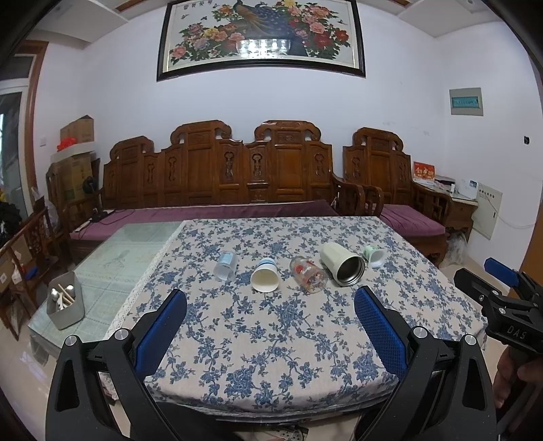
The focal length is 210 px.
What distance separates the table at pixel (272, 356) from the camera? A rough figure will do.
Answer: The table at pixel (272, 356) lies at roughly 342 mm from the camera.
Estimate how far the table at pixel (272, 356) lies from the spot at (156, 101) in the physical scene. A rough figure will do.
Answer: The 3D distance between the spot at (156, 101) and the table at pixel (272, 356) comes to 1989 mm.
Does the spot at (429, 254) lie farther from the camera than the spot at (156, 101)?
Answer: No.
How far into the scene is the spot at (309, 81), counting from the camera? A rough figure will do.
Answer: The distance from the camera to the spot at (309, 81) is 1369 mm.
